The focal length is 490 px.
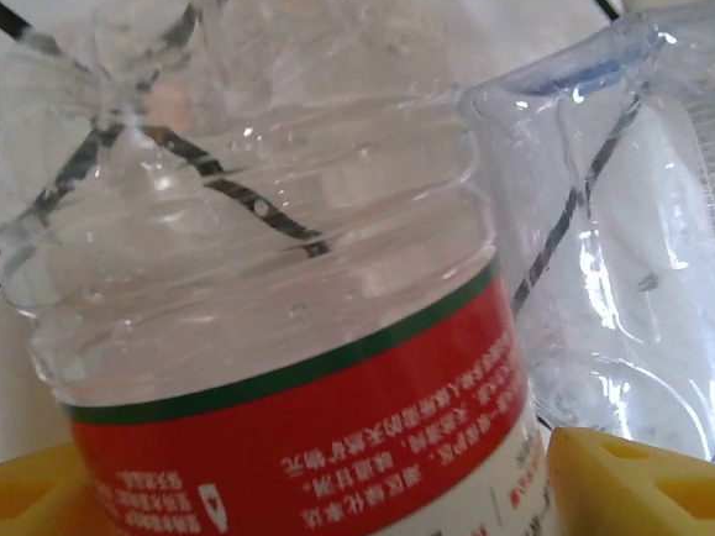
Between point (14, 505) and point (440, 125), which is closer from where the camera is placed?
point (14, 505)

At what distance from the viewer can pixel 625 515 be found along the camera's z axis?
6.8cm

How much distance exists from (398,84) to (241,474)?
9.1 centimetres

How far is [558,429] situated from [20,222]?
4.19 inches

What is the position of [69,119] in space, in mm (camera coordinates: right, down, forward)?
(-54, -28, 90)

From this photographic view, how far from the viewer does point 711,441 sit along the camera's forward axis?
6.34 inches

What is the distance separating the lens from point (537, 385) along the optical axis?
0.13 meters

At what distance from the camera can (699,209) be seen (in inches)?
5.95

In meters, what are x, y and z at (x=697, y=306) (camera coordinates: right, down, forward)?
(0.107, 0.012, 0.154)

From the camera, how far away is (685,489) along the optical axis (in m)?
0.07

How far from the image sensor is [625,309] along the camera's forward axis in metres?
0.14

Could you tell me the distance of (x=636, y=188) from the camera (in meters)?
0.14

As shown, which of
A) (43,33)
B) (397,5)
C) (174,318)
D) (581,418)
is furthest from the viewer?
(581,418)

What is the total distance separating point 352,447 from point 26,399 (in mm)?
73

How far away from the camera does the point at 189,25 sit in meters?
0.10

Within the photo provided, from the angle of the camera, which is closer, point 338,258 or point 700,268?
point 338,258

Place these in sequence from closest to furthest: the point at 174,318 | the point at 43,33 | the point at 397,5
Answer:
the point at 174,318 < the point at 43,33 < the point at 397,5

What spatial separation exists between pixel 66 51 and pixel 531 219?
11.1 cm

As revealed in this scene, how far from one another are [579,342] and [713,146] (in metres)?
0.07

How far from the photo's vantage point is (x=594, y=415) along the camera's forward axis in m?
0.14

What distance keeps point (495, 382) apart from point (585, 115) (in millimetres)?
99

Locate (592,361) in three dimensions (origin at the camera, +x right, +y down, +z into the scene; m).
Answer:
(0.067, 0.027, 0.140)

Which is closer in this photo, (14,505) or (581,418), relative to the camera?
(14,505)
